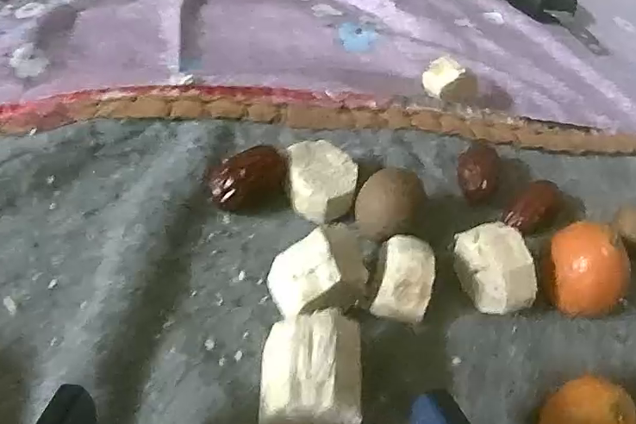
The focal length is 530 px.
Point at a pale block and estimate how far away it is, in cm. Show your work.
Pixel: (311, 373)
Edge pixels: (261, 373), (361, 372)
Apparent size = √((361 - 261)² + (373 - 372)²) = 100 px
True size ≈ 2.6 cm
Distance = focal length · true size / apparent size = 530 · 2.6 / 100 = 13.8 cm
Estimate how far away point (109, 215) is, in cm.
18.3
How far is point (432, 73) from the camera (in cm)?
22.7
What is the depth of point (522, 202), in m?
0.19
